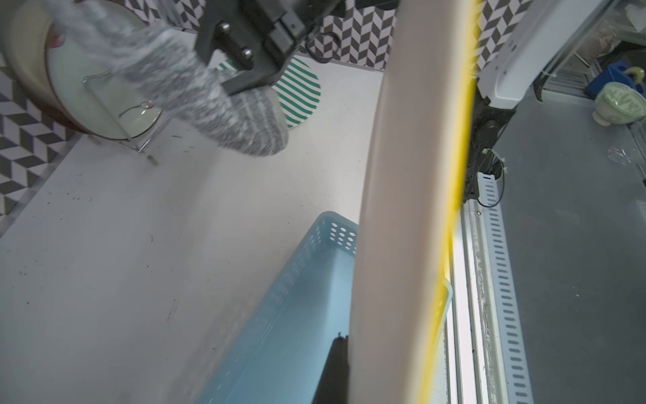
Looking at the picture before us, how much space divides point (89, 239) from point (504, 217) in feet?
2.40

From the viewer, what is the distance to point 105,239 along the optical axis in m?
0.36

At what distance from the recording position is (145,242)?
36.4 centimetres

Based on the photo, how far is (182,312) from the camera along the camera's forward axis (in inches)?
13.02

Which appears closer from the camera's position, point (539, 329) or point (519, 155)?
point (539, 329)

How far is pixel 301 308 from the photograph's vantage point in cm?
34.7

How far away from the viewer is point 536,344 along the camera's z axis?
36.6 centimetres

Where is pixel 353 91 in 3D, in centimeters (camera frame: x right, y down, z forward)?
(3.0, -28.0, 54.4)

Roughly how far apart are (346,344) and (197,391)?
1.097 ft

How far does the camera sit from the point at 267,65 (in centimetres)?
20.7

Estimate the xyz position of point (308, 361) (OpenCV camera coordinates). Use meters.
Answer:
(-0.048, 0.193, 0.322)

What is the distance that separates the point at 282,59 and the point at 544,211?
1.816ft

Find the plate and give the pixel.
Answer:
(402, 209)

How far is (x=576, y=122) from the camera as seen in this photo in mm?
588

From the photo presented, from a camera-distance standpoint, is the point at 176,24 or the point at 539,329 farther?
the point at 176,24

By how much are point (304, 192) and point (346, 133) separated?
0.538 ft

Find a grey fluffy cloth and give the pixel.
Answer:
[216,101]

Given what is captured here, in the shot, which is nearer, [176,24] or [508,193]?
[508,193]

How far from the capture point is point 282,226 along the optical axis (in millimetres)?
396
